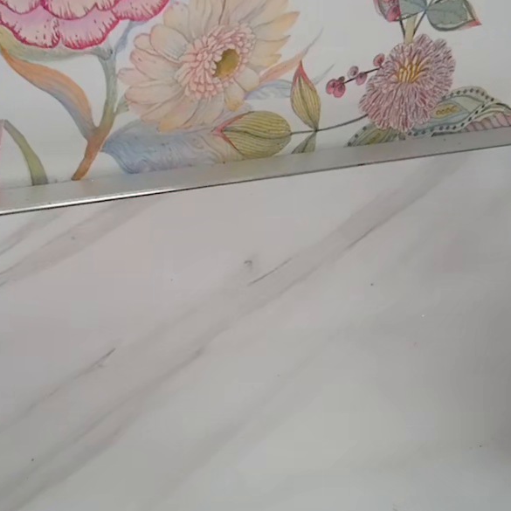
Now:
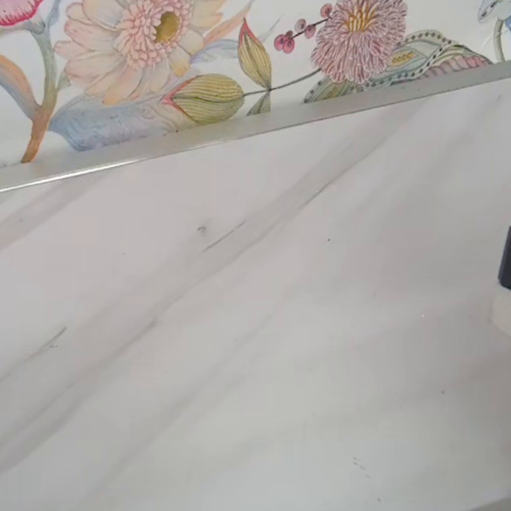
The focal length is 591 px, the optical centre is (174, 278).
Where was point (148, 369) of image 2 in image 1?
[194, 397]
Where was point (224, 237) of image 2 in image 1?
[269, 272]
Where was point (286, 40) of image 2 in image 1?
[337, 85]
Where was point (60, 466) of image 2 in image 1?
[106, 485]
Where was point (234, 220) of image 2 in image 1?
[280, 257]
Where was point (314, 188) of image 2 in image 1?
[358, 232]
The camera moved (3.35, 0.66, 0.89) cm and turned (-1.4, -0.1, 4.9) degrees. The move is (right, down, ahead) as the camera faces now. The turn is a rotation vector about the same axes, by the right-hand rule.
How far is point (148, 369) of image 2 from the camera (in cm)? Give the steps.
Match in image 1: (194, 397)
Lens distortion: small, but non-square pixels can throw off triangulation
Depth: about 35.0 cm
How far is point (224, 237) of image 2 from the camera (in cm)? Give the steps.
Match in image 1: (269, 272)
Lens distortion: small
Without the rotation = (269, 272) rotated by (1.4, 0.1, -4.9) degrees = (269, 249)
Disparity in x = 269 - 224 = 45 px
Pixels from centre = 269 - 174 = 95 px
Depth = (focal length * move right - pixels from centre * move ahead) / disparity = (591 * 3.35 - 95 * 0.89) / 45 = (1979.85 - 84.55) / 45 = 1895.3 / 45 = 42.1 cm
